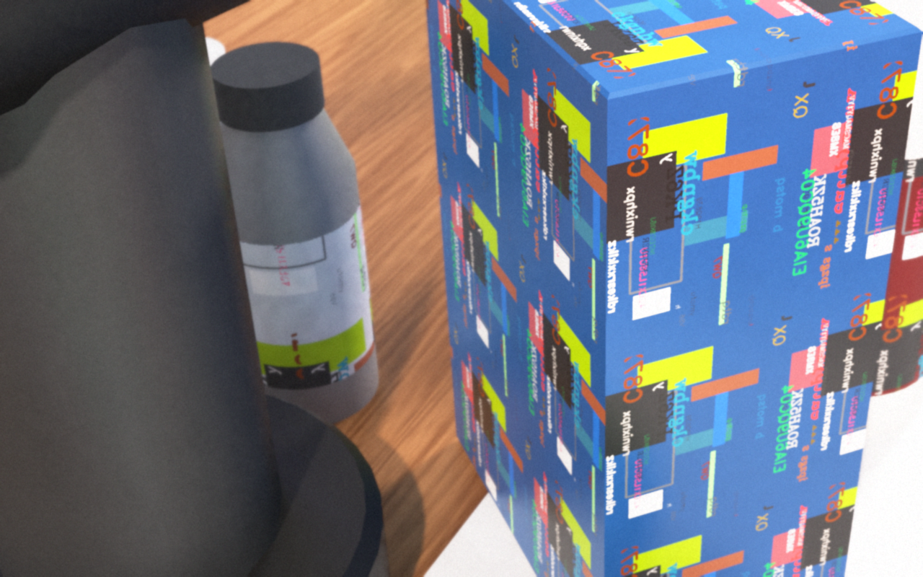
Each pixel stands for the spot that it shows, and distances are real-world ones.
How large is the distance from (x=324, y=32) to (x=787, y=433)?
1.382 feet

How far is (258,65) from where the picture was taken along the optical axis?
0.375 metres

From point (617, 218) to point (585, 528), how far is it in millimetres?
87

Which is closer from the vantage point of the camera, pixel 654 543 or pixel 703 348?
pixel 703 348

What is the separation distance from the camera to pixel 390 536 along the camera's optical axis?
379 millimetres

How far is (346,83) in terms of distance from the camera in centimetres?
62.1

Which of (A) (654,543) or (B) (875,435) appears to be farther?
(B) (875,435)

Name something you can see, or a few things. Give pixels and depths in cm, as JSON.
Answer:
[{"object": "bottle", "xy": [298, 228], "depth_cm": 38.1}]

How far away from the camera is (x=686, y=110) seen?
0.249 metres

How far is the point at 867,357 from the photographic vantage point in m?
0.300

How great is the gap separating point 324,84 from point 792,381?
0.369 metres

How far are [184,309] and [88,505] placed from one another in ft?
0.160

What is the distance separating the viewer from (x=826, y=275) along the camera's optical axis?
0.282m

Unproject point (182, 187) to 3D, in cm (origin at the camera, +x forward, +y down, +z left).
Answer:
(26.6, -2.0, 5.4)

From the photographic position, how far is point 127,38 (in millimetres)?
242

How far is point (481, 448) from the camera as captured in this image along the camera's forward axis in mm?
386

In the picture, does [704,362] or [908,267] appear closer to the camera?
[704,362]

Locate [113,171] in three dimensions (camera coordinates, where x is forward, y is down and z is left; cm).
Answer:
(25.2, -2.1, 6.4)
